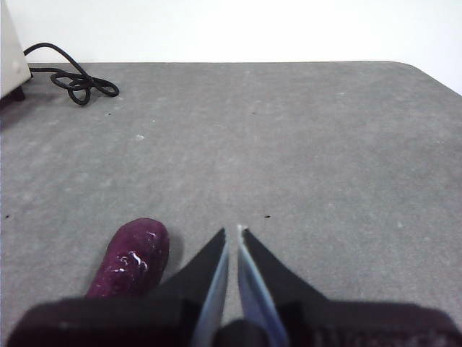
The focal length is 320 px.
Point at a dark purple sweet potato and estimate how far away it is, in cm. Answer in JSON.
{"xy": [132, 267], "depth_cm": 21.6}
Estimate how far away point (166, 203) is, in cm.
33.5
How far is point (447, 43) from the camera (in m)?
0.73
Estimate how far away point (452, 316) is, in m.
0.23
